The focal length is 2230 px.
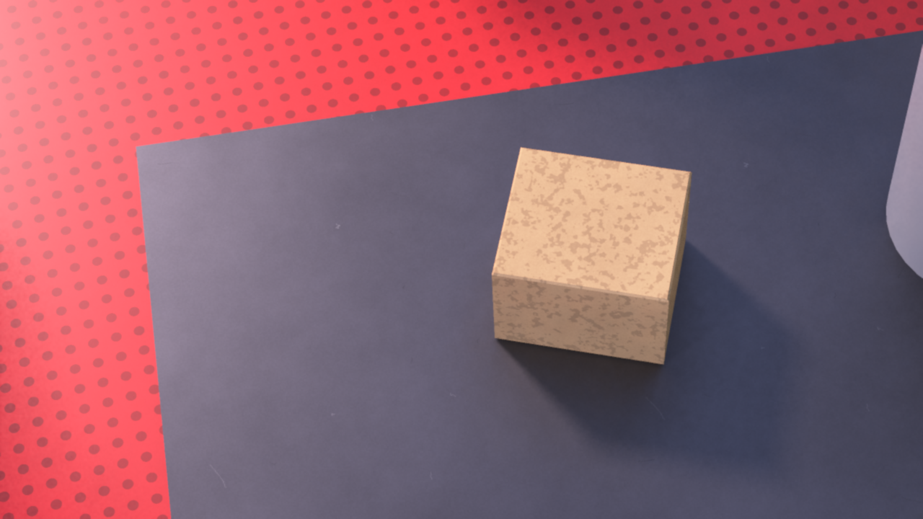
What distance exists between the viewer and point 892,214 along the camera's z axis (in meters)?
0.876

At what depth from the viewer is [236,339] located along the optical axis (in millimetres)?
870

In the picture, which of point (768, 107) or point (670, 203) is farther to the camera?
point (768, 107)

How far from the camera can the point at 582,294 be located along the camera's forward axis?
0.824 meters

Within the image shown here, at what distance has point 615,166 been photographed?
0.848 meters

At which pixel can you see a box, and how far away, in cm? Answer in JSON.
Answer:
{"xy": [590, 255], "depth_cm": 82.7}

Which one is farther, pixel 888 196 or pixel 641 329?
pixel 888 196

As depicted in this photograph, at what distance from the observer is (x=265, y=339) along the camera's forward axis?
869mm

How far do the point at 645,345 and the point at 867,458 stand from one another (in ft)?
0.306

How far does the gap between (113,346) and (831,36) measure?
0.327m

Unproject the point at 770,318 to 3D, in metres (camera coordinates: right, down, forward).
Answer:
(0.120, 0.023, 0.866)

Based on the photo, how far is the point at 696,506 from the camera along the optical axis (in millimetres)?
825

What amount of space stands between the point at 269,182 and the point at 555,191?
13.2 centimetres

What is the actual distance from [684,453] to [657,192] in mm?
99

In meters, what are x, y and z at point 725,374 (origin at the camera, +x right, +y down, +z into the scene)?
(0.101, 0.044, 0.854)

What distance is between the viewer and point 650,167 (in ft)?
2.779

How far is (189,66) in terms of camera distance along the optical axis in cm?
94.4

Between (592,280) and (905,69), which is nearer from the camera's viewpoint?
(592,280)
